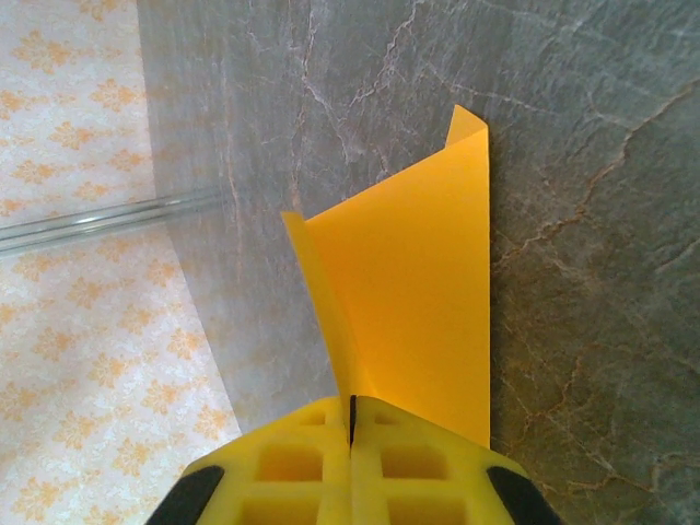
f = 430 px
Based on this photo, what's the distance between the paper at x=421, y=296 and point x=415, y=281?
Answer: around 0.5 centimetres
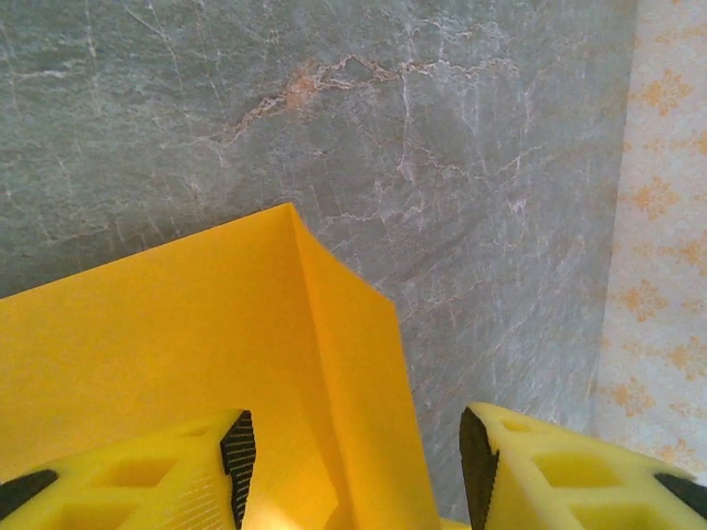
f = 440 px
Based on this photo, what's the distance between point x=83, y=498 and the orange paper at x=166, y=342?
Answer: around 5.5 centimetres
